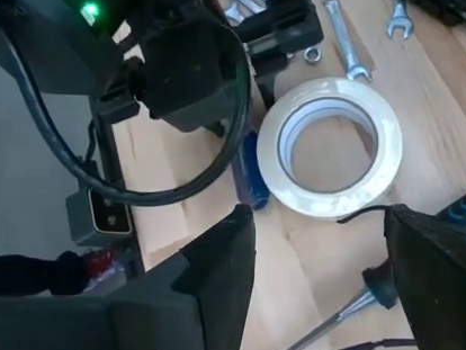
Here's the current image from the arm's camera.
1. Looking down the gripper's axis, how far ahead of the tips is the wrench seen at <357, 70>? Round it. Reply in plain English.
Around 25cm forward.
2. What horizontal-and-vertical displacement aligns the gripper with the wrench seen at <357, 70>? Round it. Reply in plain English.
Move the gripper 5cm right and 1cm up.
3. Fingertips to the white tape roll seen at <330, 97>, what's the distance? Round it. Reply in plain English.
Something like 21cm.
